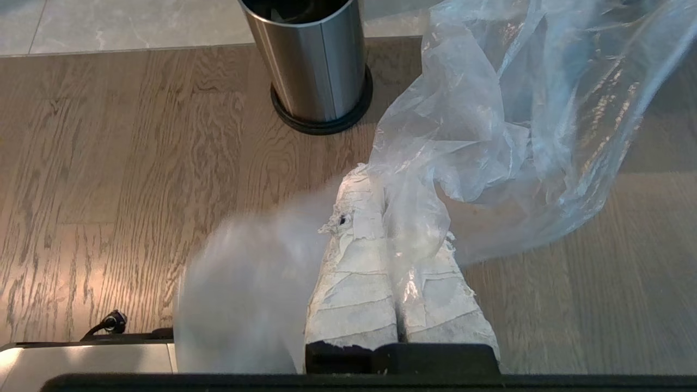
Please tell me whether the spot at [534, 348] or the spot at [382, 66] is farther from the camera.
The spot at [382, 66].
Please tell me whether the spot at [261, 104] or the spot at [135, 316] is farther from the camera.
The spot at [261, 104].
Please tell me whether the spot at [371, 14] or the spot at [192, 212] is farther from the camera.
The spot at [371, 14].
